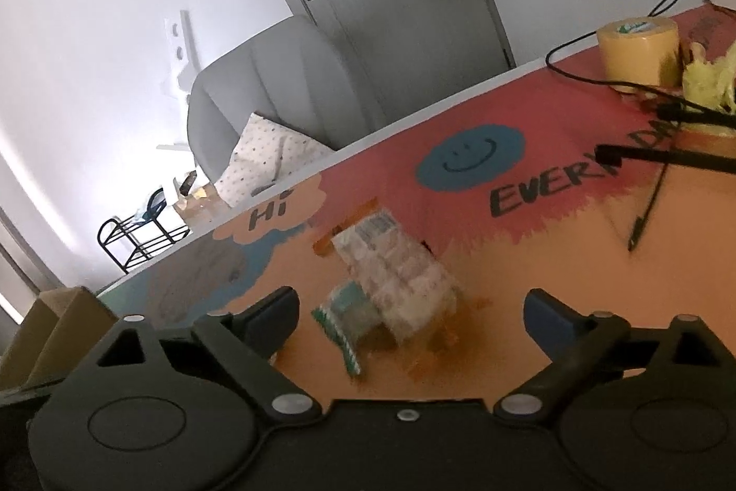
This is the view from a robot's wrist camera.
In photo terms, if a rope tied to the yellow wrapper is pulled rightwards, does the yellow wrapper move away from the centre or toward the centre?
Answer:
away from the centre
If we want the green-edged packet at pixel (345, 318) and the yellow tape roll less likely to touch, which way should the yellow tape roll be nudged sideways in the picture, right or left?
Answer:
right
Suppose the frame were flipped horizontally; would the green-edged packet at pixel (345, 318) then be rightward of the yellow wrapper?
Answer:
yes
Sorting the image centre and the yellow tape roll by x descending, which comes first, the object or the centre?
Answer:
the object
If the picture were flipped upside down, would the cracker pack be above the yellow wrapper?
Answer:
yes
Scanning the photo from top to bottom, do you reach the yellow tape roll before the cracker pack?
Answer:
yes
